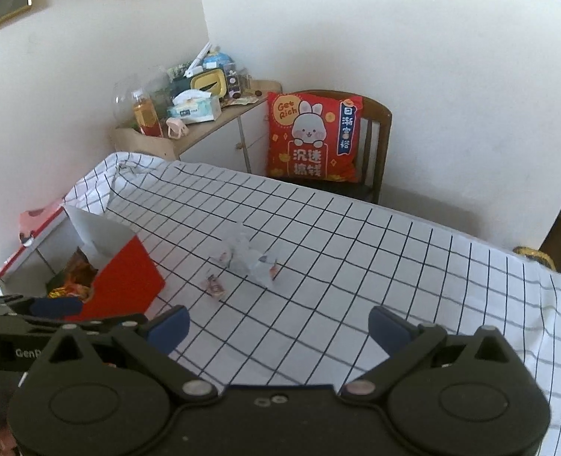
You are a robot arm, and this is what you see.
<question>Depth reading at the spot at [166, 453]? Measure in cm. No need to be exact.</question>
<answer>Measured from the camera, the spot at [166, 453] is 3 cm away.</answer>
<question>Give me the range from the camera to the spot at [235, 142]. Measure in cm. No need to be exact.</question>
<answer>The spot at [235, 142] is at a depth of 89 cm.</answer>
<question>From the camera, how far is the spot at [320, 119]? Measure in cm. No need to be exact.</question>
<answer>The distance between the lens and the spot at [320, 119] is 92 cm.</answer>
